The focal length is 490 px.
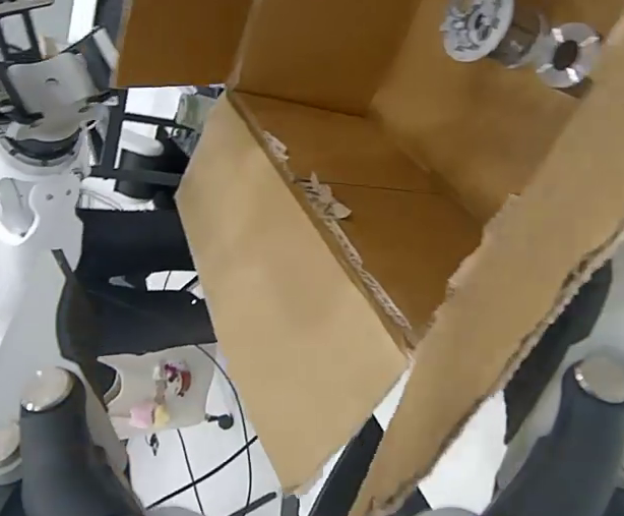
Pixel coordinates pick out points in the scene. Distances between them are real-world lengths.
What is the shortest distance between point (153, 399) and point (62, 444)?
57.48 inches

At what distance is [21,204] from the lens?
49.5 centimetres

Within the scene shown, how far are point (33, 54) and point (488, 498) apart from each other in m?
0.519

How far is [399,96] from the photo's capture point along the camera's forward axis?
1.541ft

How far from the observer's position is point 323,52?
1.434ft

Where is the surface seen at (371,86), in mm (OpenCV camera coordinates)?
(55, -166, 484)

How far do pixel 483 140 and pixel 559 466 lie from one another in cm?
35.7

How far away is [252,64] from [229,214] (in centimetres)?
13.6

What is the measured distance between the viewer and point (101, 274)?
1.021 metres

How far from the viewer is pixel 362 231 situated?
0.315m

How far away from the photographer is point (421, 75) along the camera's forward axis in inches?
17.59

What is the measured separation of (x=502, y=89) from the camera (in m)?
0.373

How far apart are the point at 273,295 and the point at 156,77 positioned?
8.05 inches

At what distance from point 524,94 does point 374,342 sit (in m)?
0.233

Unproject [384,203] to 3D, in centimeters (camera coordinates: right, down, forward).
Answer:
(4.9, -3.5, 35.9)

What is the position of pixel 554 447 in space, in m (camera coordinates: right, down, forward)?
(0.034, 0.027, 0.071)

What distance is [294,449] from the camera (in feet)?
0.966

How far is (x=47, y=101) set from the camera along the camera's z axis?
1.188 ft

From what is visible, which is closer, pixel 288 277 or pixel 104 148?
pixel 288 277
